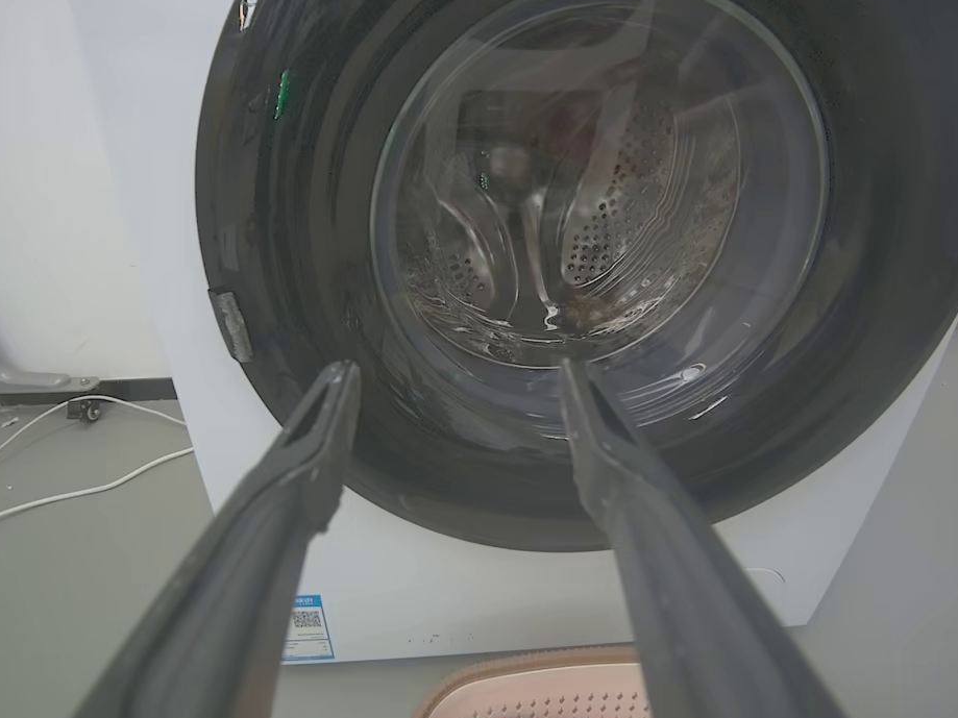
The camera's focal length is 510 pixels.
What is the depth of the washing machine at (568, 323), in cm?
34.3
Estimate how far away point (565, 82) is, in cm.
32.1
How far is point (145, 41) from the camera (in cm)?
26.9
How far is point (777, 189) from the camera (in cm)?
34.6
